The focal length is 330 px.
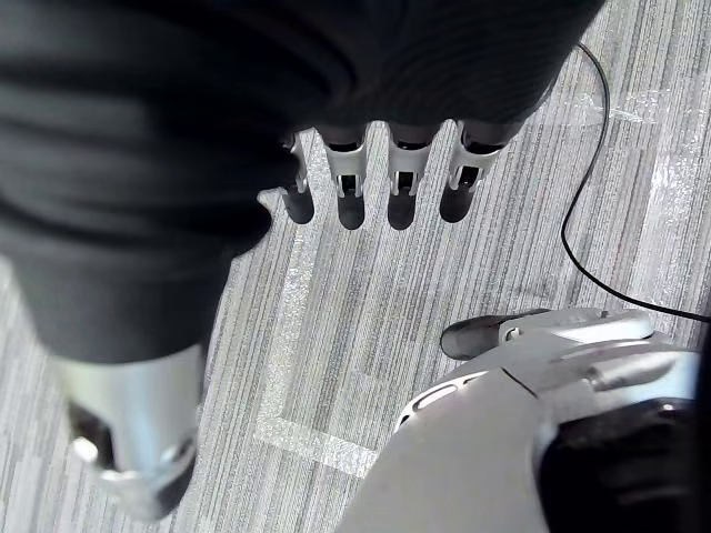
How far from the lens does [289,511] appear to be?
66.7 cm

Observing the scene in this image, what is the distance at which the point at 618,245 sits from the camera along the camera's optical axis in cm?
52.1

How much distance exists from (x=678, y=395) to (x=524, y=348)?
66 mm

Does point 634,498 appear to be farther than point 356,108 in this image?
Yes

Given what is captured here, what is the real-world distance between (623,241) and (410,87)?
60.8 cm

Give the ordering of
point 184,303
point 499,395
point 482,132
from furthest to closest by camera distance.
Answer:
point 499,395, point 482,132, point 184,303

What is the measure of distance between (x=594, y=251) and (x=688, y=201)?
0.479 feet

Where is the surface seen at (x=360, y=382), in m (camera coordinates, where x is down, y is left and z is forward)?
(0.198, -0.026, 0.640)

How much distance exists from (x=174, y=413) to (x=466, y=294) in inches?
22.75

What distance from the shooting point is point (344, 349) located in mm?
655

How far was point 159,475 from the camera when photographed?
0.218ft

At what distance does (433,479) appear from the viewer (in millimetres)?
110

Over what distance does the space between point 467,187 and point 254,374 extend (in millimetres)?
659

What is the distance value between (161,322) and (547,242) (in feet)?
2.035

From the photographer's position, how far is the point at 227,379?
2.416 feet

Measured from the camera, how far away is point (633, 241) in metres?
0.516

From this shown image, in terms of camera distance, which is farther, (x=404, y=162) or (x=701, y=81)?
(x=701, y=81)

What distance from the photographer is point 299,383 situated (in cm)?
68.0

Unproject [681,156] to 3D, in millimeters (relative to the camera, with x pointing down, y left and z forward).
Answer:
(-188, -510, 503)

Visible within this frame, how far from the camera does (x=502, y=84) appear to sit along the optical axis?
0.254ft

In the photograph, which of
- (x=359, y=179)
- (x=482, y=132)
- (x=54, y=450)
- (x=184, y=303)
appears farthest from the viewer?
(x=54, y=450)

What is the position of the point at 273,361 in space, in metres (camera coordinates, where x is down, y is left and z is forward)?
(0.172, 0.154, 0.702)

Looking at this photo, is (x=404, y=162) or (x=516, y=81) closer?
(x=516, y=81)
